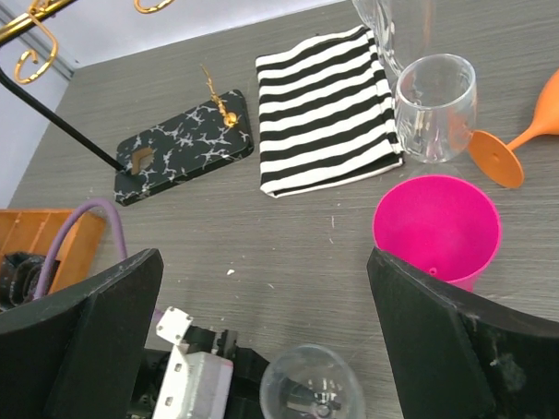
depth to the point at (x=374, y=176) (centimetres) ... 47.6
depth to the point at (x=187, y=392) (centimetres) ... 21.2
depth to the point at (x=259, y=118) (centimetres) ... 57.9
depth to the point at (x=193, y=335) (centimetres) ... 23.6
depth to the point at (x=25, y=26) (centimetres) ... 40.6
depth to the point at (x=252, y=240) (centimetres) ... 50.0
the point at (x=417, y=8) camera distance (centimetres) ... 31.6
